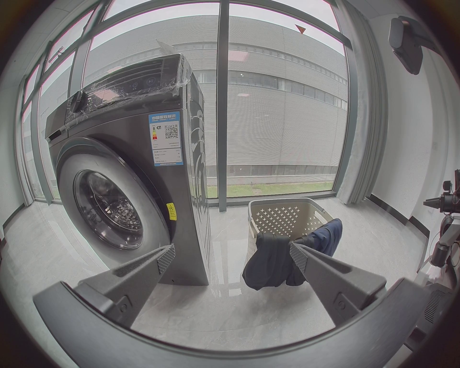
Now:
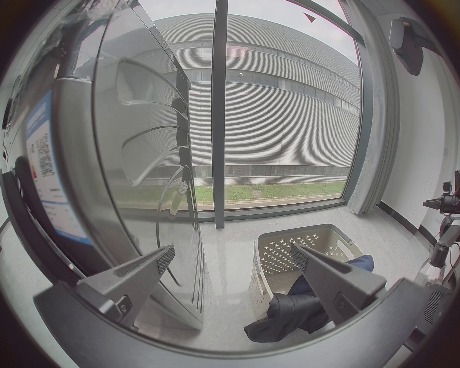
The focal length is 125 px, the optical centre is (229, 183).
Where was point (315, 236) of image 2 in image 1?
[297, 209]
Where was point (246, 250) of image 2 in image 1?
[245, 227]
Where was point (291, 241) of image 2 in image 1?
[277, 210]
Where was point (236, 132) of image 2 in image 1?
[238, 133]
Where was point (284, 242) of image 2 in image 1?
[271, 210]
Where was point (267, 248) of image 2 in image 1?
[258, 214]
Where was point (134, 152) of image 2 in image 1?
[192, 137]
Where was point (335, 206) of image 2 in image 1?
[325, 197]
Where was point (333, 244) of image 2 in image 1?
[312, 215]
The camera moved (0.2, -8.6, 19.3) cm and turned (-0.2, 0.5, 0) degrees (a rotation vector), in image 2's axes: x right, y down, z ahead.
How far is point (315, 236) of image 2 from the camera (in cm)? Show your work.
Same point in image 1: (297, 209)
Lens distortion: too large to triangulate
Depth ≈ 44.0 cm
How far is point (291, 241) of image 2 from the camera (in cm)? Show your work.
Same point in image 1: (277, 210)
Lens distortion: too large to triangulate
Depth ≈ 43.2 cm
